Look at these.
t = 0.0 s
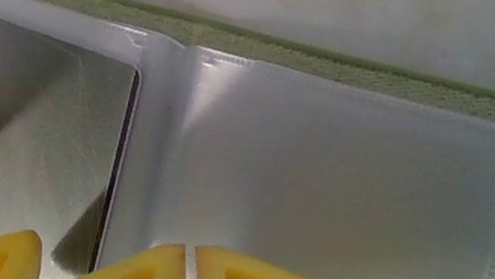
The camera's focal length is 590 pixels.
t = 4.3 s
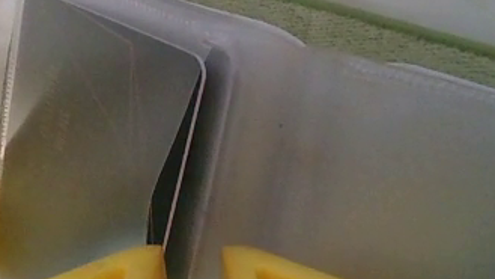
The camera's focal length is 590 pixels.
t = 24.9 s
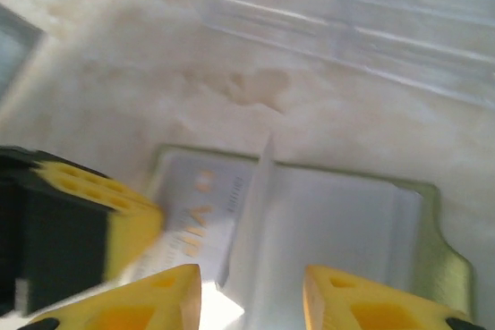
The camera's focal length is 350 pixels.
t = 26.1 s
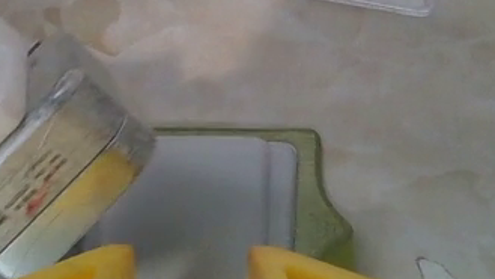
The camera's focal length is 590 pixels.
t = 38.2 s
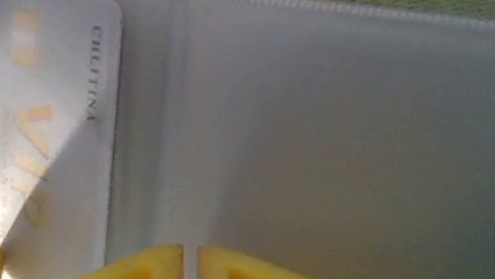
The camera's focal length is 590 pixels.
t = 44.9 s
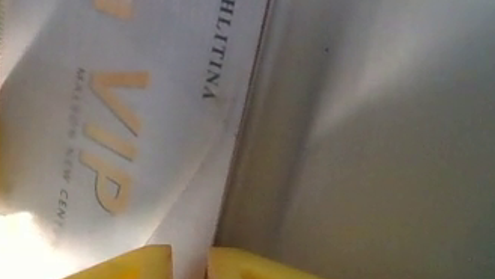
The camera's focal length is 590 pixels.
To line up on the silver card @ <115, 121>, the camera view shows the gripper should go up.
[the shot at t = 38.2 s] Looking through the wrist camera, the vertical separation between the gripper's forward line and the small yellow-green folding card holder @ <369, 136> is 2.1 cm up.
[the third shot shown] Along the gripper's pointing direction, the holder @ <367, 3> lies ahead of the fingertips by 14.9 cm.
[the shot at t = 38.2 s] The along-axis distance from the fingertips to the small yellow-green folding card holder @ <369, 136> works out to 0.7 cm.
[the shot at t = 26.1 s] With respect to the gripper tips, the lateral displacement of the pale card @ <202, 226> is 0.4 cm to the right.
